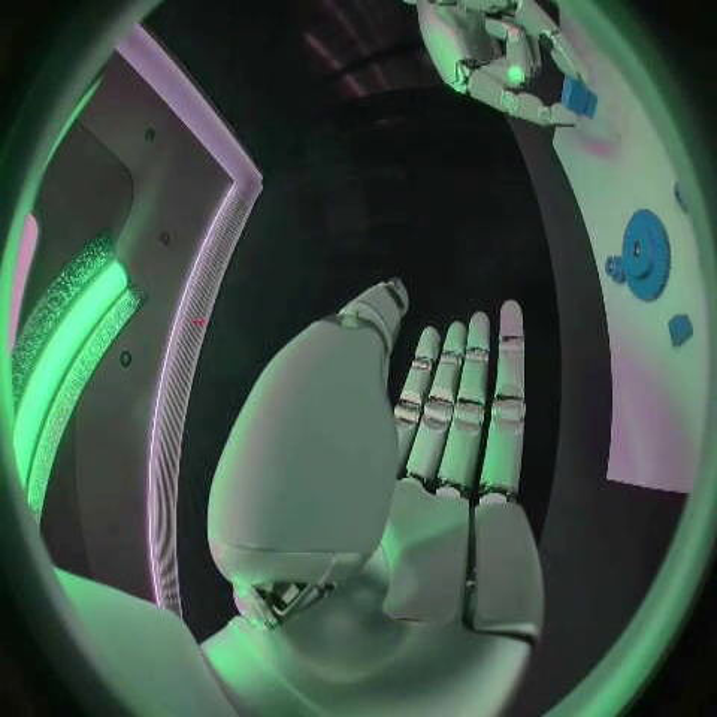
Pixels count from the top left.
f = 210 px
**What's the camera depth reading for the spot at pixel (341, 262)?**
82.3 centimetres

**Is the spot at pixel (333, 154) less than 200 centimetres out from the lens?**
yes

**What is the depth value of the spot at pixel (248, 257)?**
116.9 centimetres

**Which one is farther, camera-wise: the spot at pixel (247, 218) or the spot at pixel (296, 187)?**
the spot at pixel (247, 218)

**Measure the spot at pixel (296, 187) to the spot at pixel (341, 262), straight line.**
77.6 centimetres

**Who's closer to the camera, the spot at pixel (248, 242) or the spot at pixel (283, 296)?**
the spot at pixel (283, 296)

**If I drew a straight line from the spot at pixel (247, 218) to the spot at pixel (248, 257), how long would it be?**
48.6 centimetres

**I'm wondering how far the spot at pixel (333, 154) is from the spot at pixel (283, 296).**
87.9 centimetres

